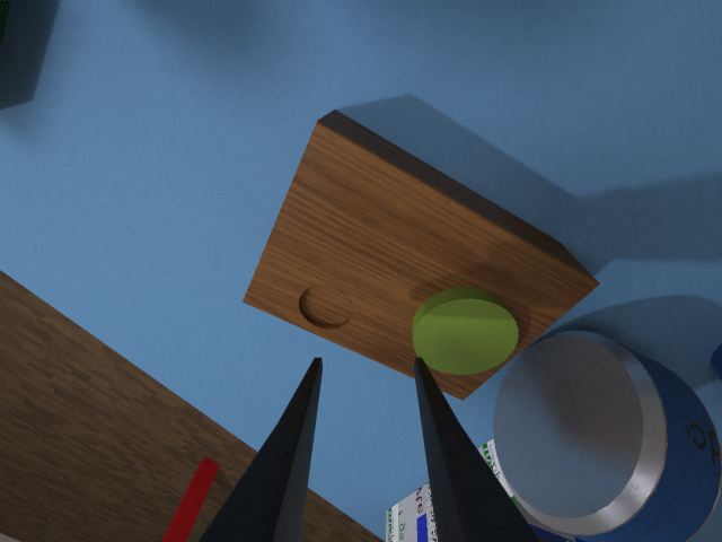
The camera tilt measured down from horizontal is 58 deg.
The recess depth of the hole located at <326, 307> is 0.003 meters.
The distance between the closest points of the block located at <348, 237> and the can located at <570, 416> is 0.029 meters.
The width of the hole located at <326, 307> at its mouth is 0.024 meters.
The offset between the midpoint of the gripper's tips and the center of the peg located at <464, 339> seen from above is 0.038 meters.
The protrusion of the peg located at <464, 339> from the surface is 0.008 meters.
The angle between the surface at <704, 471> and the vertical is 46 deg.
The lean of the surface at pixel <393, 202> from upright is 90 deg.
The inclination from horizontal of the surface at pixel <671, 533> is 13 deg.
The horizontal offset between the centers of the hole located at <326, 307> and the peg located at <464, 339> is 0.057 meters.
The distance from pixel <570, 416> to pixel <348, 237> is 0.122 meters.
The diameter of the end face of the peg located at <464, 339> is 0.041 meters.
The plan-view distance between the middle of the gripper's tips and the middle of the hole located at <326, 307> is 0.021 meters.
